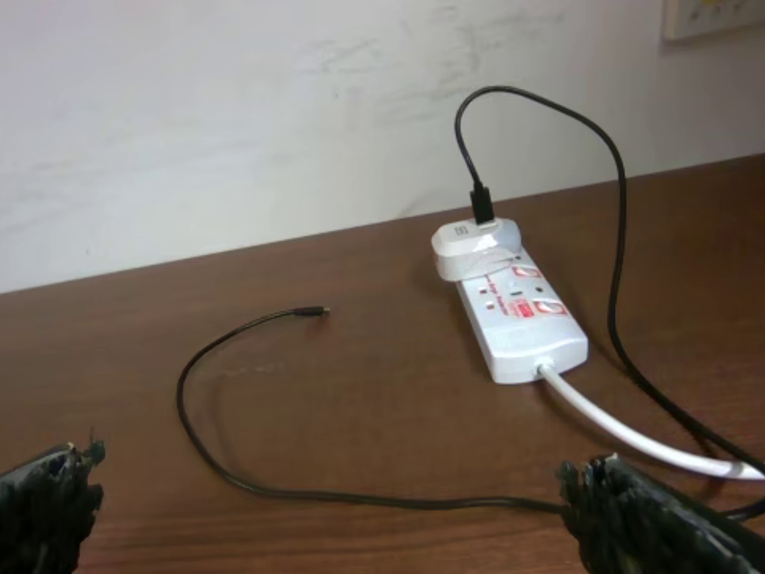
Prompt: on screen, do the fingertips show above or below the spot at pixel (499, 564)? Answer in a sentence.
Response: The fingertips appear above the spot at pixel (499, 564) in the photo.

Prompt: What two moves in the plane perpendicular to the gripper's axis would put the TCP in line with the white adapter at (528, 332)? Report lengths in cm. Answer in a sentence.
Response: The gripper should go 12.8 centimeters right and 10.4 centimeters down.

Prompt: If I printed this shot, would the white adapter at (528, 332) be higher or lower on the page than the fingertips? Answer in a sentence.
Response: The white adapter at (528, 332) is higher in the shot.

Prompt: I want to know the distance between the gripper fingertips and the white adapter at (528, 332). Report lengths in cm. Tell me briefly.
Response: roughly 28.8 centimeters

